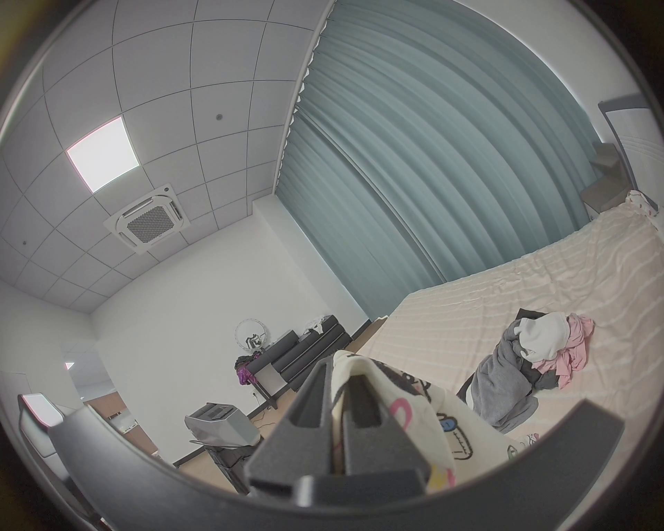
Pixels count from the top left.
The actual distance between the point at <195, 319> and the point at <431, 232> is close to 3.34 m.
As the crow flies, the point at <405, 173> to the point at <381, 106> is 0.59 m.
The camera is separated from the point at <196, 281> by 2.51 m.
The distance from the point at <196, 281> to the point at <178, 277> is 0.34 m.
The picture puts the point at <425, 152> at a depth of 1.12 m.
